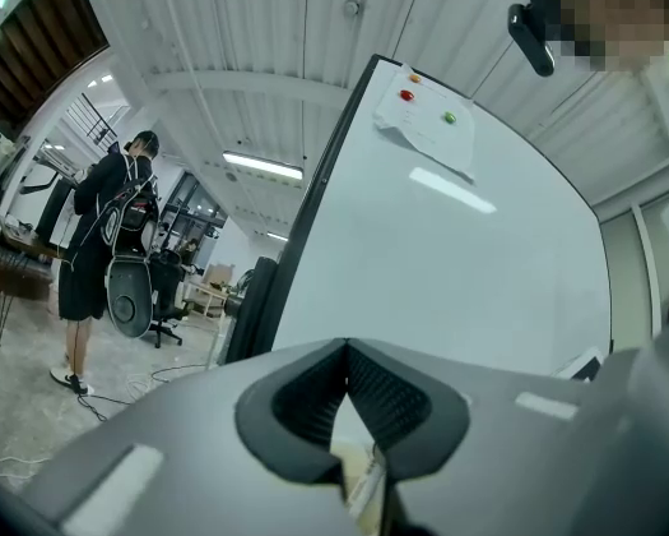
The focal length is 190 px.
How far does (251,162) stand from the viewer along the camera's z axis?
1.99 m

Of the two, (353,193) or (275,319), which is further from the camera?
(353,193)

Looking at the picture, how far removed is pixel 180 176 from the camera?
12.345 ft

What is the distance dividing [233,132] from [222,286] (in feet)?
9.93

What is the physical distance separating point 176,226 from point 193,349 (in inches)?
127.61

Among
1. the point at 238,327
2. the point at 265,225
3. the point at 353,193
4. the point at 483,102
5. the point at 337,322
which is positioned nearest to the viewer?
the point at 238,327

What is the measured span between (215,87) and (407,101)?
2.00 meters

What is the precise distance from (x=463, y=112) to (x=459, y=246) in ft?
1.10

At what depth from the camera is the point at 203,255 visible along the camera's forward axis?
4004 mm

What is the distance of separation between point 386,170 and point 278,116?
209.5 cm

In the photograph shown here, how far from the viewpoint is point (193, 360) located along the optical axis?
192.9 centimetres

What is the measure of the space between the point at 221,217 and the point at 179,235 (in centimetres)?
114.5

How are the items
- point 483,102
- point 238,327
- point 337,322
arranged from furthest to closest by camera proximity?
point 483,102, point 337,322, point 238,327

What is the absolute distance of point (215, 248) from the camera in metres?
3.94

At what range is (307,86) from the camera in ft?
3.85

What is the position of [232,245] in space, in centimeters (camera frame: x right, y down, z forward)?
(-226.8, -46.3, 401.7)

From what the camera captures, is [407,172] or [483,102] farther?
[483,102]

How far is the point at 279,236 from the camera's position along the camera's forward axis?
390.8 cm

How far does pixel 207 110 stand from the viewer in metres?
1.41

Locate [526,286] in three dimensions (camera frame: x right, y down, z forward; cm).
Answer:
(30.9, 3.8, 22.9)

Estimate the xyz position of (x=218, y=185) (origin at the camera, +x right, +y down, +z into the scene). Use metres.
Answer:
(-2.161, -1.465, 3.081)

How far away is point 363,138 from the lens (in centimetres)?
23.0
